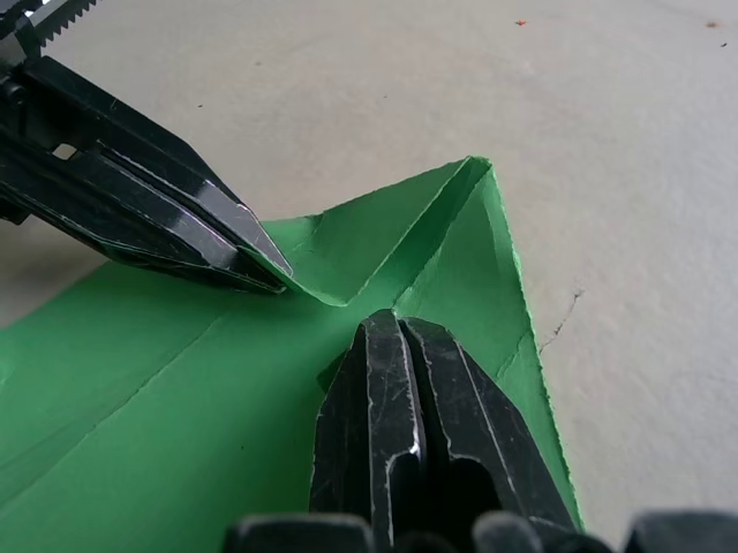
In this image, the depth of the spot at (600, 247) is roughly 0.114 m.
As the crow flies, the spot at (573, 144) to the spot at (434, 343) is 0.091 m.
In the depth comparison of the spot at (434, 343) and the spot at (697, 342), the closer one is the spot at (434, 343).
The distance between the lens and the spot at (250, 235) is 0.114 m.
In this image, the depth of the spot at (573, 144) is roughly 0.134 m.
Judging by eye, the spot at (115, 100) is 0.112 m from the camera.
